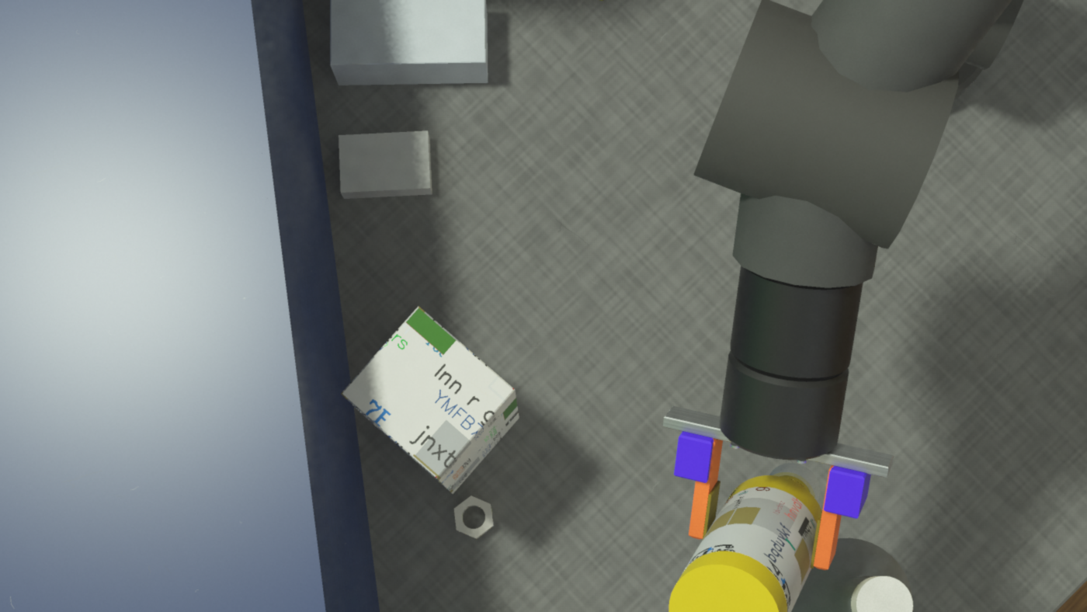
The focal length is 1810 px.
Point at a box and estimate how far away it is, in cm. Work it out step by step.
Pixel: (434, 399)
Edges: (396, 443), (474, 355)
Apparent size = sqrt((474 - 396)^2 + (443 - 355)^2) = 118 px
True size ≈ 7.1 cm
Distance from the camera = focal length * true size / apparent size = 1810 * 7.1 / 118 = 108.9 cm
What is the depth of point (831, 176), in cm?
82.9
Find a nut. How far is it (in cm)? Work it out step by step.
Pixel: (467, 505)
Edges: (471, 496), (476, 538)
Apparent size = sqrt((476 - 471)^2 + (538 - 496)^2) = 42 px
True size ≈ 2.9 cm
Distance from the camera = focal length * true size / apparent size = 1810 * 2.9 / 42 = 125.0 cm
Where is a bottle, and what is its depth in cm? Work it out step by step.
Pixel: (755, 547)
Edges: (712, 524), (805, 579)
Apparent size = sqrt((805 - 712)^2 + (579 - 524)^2) = 108 px
True size ≈ 5.4 cm
Distance from the camera = focal length * true size / apparent size = 1810 * 5.4 / 108 = 90.5 cm
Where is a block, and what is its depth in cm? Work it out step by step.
Pixel: (408, 41)
Edges: (330, 42), (487, 42)
Apparent size = 487 - 330 = 157 px
True size ≈ 10.9 cm
Distance from the camera = focal length * true size / apparent size = 1810 * 10.9 / 157 = 125.7 cm
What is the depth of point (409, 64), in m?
1.26
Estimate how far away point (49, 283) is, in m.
0.98
